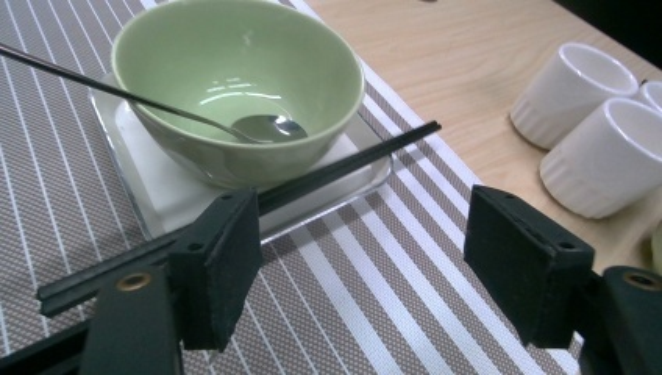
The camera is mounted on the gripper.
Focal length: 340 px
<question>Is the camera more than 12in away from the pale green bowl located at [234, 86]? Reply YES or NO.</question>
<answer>NO</answer>
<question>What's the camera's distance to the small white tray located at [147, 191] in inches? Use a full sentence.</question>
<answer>The scene depth at the small white tray located at [147, 191] is 7.4in.</answer>
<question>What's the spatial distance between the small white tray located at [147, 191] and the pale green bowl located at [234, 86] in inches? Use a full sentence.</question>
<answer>The distance from the small white tray located at [147, 191] to the pale green bowl located at [234, 86] is 3.4in.</answer>
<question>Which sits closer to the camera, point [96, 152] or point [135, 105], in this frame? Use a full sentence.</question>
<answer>Point [96, 152] and point [135, 105] differ in depth, and the closer of them is point [135, 105].</answer>
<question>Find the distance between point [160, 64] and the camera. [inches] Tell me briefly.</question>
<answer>In camera coordinates, point [160, 64] has a depth of 7.3in.</answer>
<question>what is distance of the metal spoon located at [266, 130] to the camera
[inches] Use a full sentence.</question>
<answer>In this image, the depth of the metal spoon located at [266, 130] is roughly 8.3in.</answer>
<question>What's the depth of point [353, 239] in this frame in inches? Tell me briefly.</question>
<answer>In this image, the depth of point [353, 239] is roughly 8.0in.</answer>
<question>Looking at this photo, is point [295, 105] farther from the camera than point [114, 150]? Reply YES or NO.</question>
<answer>YES</answer>
